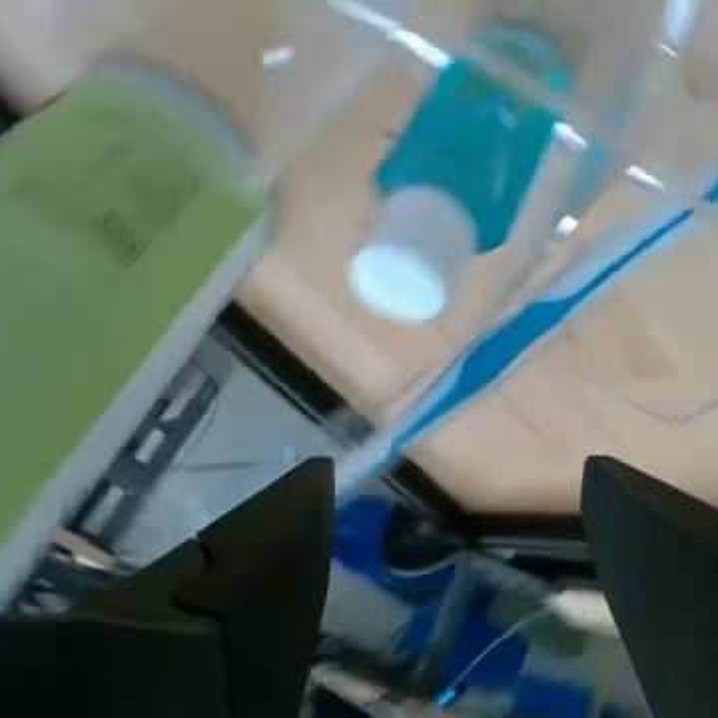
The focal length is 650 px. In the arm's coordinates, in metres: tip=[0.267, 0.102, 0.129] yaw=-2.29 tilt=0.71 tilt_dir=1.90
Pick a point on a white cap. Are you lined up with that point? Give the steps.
White cap: at (405, 266)
Where the gripper would land if lowered straight down: (621, 71)
Error right in the picture ≈ -0.028 m
Error up in the picture ≈ -0.002 m
Picture right, in the arm's axes = (cos(yaw), sin(yaw)) = (cos(-2.29), sin(-2.29)) = (-0.659, -0.752)
Picture up, in the arm's axes = (-sin(yaw), cos(yaw)) = (0.752, -0.659)
Move = error right × picture right + error up × picture up = -0.028 × (-0.659, -0.752) + (-0.002) × (0.752, -0.659) = (0.017, 0.022) m
Goal = tip + move = (0.267, 0.102) + (0.017, 0.022) = (0.284, 0.124) m
Distance to move = √(0.017² + 0.022²) = 0.028 m
Lined up (within 0.02 m)? 0.028 ≥ 0.02, so no
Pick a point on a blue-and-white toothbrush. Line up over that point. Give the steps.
Blue-and-white toothbrush: at (641, 242)
Where the gripper would land if lowered straight down: (621, 71)
Error right in the picture ≈ 0.023 m
Error up in the picture ≈ -0.061 m
Picture right, in the arm's axes = (cos(yaw), sin(yaw)) = (cos(-2.29), sin(-2.29)) = (-0.659, -0.752)
Picture up, in the arm's axes = (-sin(yaw), cos(yaw)) = (0.752, -0.659)
Move = error right × picture right + error up × picture up = 0.023 × (-0.659, -0.752) + (-0.061) × (0.752, -0.659) = (-0.061, 0.023) m
Goal = tip + move = (0.267, 0.102) + (-0.061, 0.023) = (0.206, 0.125) m
Distance to move = √((-0.061)² + 0.023²) = 0.065 m
Already lined up (within 0.02 m)? 0.065 ≥ 0.02, so no
